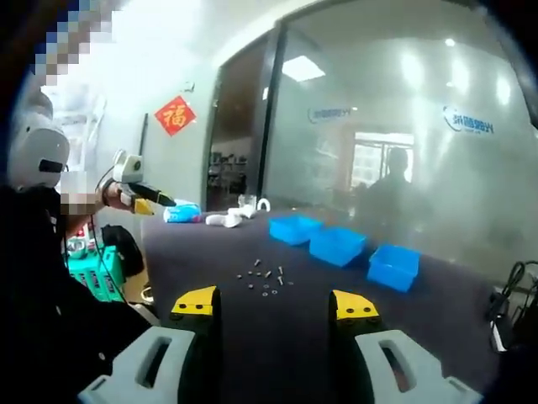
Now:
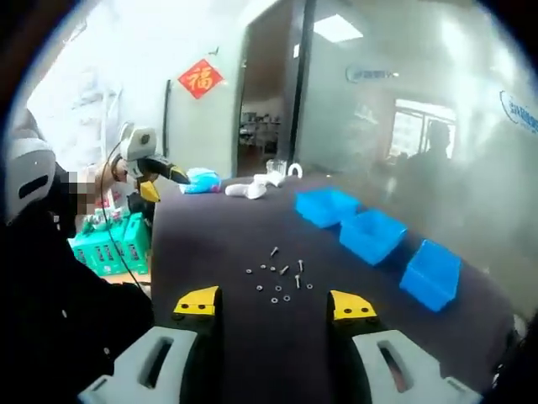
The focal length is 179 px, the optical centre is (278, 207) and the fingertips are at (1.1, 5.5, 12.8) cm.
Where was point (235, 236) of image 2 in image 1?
[221, 254]
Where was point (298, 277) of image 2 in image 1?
[280, 277]
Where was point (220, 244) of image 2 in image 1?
[208, 261]
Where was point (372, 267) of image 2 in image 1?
[341, 268]
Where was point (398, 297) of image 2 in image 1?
[369, 287]
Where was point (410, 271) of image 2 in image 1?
[374, 264]
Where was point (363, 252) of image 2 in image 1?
[331, 258]
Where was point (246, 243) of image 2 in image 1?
[232, 258]
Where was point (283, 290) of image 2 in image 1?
[270, 287]
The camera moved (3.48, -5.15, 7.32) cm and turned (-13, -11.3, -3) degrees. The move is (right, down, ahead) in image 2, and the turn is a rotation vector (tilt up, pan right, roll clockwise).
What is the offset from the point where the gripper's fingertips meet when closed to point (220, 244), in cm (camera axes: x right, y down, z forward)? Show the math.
Match in image 1: (208, 261)
Lens distortion: too large to triangulate
Depth by eye ≈ 34.5 cm
Right of the camera ≈ -11.8 cm
Down from the camera ≈ 7.6 cm
From the fingertips = (right, down, depth) − fingertips = (-11.8, 7.6, 34.5) − (1.1, 5.5, 12.8) = (-12.9, 2.1, 21.7) cm
Between the fingers? no
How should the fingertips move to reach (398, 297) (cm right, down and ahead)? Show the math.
Match in image 1: (369, 287)
Lens distortion: too large to triangulate
Depth by eye ≈ 23.5 cm
Right of the camera ≈ 21.5 cm
Down from the camera ≈ 16.2 cm
From the fingertips = (right, down, depth) − fingertips = (21.5, 16.2, 23.5) − (1.1, 5.5, 12.8) = (20.4, 10.7, 10.7) cm
Between the fingers? no
